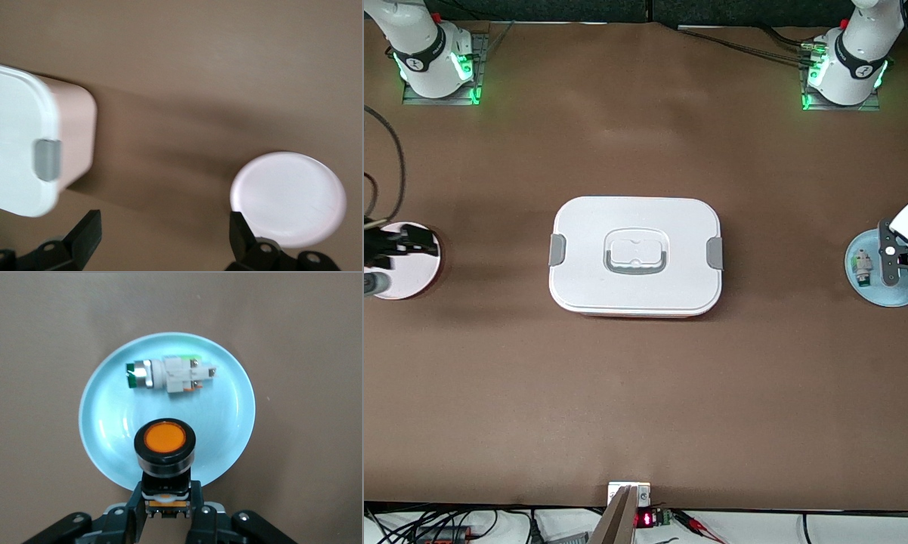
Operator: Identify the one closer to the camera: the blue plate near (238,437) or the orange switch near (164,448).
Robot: orange switch
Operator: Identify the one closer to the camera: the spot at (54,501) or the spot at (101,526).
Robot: spot at (101,526)
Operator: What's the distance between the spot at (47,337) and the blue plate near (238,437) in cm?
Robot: 22.2
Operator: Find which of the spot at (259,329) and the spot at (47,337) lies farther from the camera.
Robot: spot at (259,329)
